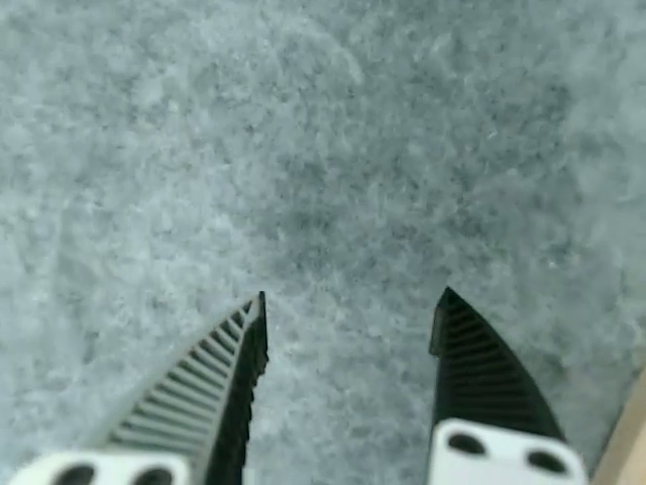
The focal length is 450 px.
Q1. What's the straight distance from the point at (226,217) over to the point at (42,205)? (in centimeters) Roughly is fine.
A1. Measured point to point, the point at (226,217) and the point at (42,205) are 5 cm apart.

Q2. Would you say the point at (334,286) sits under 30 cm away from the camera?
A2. yes

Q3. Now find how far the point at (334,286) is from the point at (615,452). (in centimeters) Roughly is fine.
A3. The real-world distance between the point at (615,452) and the point at (334,286) is approximately 11 cm.

